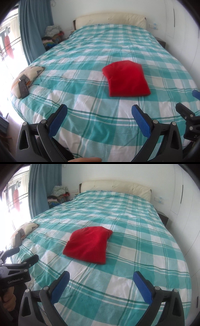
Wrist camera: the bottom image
How much distance separates the camera from the small red fleece-like cloth @ (87, 245)? In mm, please. Answer in JSON. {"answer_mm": 324}
Say how far pixel (128, 286) is from the small red fleece-like cloth @ (87, 245). In mm, please. Answer in JSON. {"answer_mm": 231}
In terms of distance to the camera, which is greater: the checked teal-and-white bed @ (143, 251) or pixel (128, 286)? Answer in JSON. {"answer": "checked teal-and-white bed @ (143, 251)"}
Next: pixel (69, 295) or pixel (136, 256), which is closer to the camera? Answer in JSON. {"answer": "pixel (69, 295)"}
Guess how far pixel (94, 296) is from the lens. In mm, please. Answer in JSON. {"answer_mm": 209}
